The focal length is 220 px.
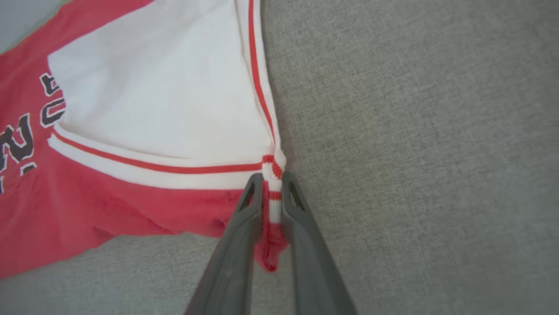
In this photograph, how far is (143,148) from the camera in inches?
5.37

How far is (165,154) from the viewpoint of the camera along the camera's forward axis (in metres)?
0.13

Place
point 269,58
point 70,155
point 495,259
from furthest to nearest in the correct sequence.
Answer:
point 70,155, point 269,58, point 495,259

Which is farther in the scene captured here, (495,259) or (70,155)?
(70,155)

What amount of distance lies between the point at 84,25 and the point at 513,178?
0.30 metres

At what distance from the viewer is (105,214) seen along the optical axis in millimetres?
138

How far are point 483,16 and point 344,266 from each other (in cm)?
13.9

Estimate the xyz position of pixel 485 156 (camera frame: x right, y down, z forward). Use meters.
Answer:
(0.091, -0.007, 0.091)

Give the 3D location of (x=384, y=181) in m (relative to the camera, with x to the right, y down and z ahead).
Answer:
(0.050, 0.004, 0.101)

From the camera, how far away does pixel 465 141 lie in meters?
0.09

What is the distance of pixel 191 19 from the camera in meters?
0.14

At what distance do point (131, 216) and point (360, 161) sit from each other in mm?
143

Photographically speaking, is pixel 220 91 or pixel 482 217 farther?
pixel 220 91

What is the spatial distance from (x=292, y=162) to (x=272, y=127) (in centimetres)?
2.2

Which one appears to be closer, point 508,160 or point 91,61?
point 508,160

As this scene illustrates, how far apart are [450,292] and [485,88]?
9.3 cm

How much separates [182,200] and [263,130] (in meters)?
0.06

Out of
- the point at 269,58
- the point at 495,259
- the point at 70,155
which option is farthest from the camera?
the point at 70,155

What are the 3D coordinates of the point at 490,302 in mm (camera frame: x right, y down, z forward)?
(92, 57, 87)

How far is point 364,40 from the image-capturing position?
0.11 meters

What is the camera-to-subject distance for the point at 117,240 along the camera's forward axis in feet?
0.46

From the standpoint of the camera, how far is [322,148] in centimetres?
10.9

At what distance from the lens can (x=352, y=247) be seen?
0.10 meters
